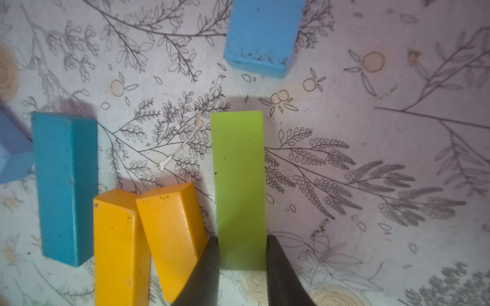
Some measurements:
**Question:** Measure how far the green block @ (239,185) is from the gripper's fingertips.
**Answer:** approx 3.8 centimetres

